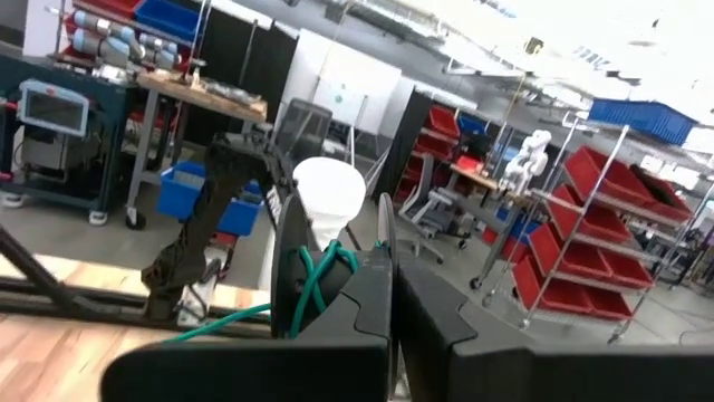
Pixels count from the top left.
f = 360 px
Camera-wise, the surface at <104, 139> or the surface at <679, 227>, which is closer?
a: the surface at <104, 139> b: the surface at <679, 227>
a
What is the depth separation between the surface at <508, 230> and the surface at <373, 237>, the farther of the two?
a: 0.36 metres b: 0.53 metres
b
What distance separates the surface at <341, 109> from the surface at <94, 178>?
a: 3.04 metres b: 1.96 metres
a
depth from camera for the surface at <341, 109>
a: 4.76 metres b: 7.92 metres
a
